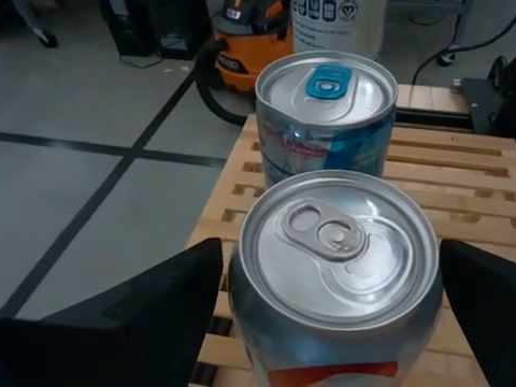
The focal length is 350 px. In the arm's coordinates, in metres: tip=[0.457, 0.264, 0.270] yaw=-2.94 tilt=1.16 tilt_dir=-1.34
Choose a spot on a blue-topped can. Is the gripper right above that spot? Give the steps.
Blue-topped can: at (325, 91)
Spot straight below the gripper: (338, 257)
Gap right in the image ≈ -0.002 m
Gap up in the image ≈ 0.049 m
Image right, in the arm's axes = (cos(yaw), sin(yaw)) = (cos(-2.94), sin(-2.94)) = (-0.980, -0.200)
Image up, in the arm's axes = (-sin(yaw), cos(yaw)) = (0.200, -0.980)
Move = gap right × image right + gap up × image up = -0.002 × (-0.980, -0.200) + 0.049 × (0.200, -0.980) = (0.012, -0.048) m
Target = tip + move = (0.457, 0.264) + (0.012, -0.048) = (0.469, 0.216) m
Length of the move = √(0.012² + (-0.048)²) = 0.049 m
Lined up (within 0.02 m)? 0.049 ≥ 0.02, so no
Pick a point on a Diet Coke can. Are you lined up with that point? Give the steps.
Diet Coke can: at (337, 242)
Spot straight below the gripper: (338, 257)
Gap right in the image ≈ -0.001 m
Gap up in the image ≈ -0.007 m (measured parallel to the ground, though from here the point appears above the landing spot)
Image right, in the arm's axes = (cos(yaw), sin(yaw)) = (cos(-2.94), sin(-2.94)) = (-0.980, -0.200)
Image up, in the arm's axes = (-sin(yaw), cos(yaw)) = (0.200, -0.980)
Move = gap right × image right + gap up × image up = -0.001 × (-0.980, -0.200) + (-0.007) × (0.200, -0.980) = (0.000, 0.007) m
Target = tip + move = (0.457, 0.264) + (0.000, 0.007) = (0.457, 0.271) m
Length of the move = √(0.000² + 0.007²) = 0.007 m
Lined up (within 0.02 m)? 0.007 < 0.02, so yes
